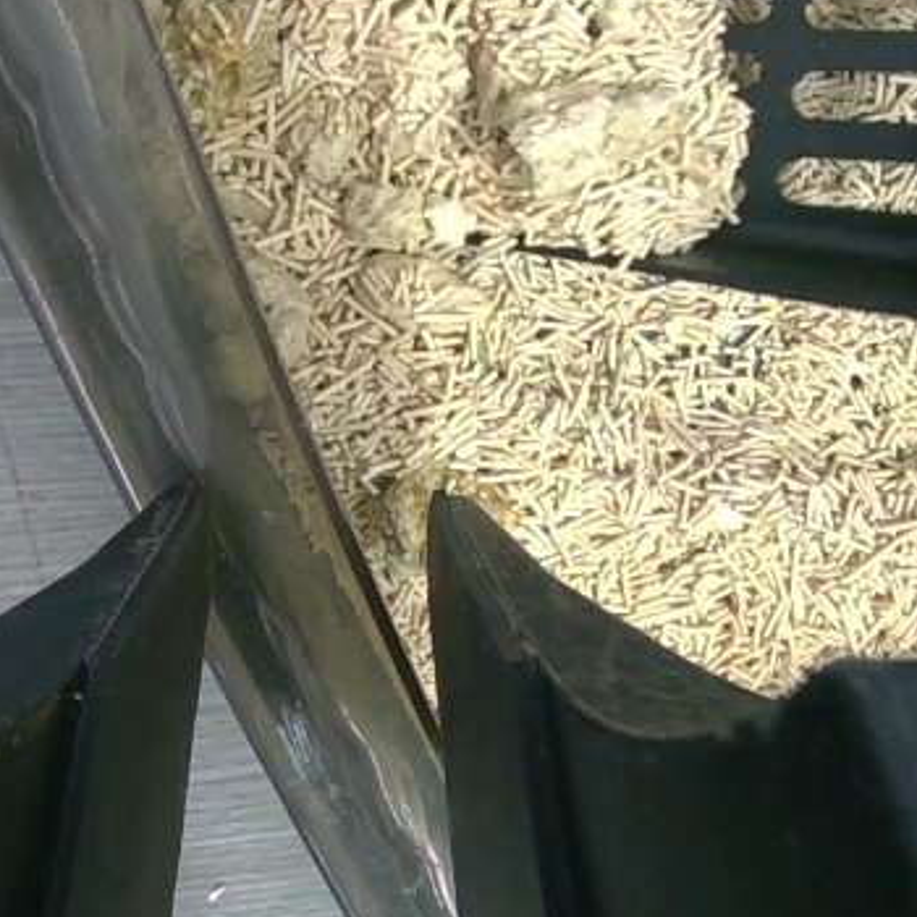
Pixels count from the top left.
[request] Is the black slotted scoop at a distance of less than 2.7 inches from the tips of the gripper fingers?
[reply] No.
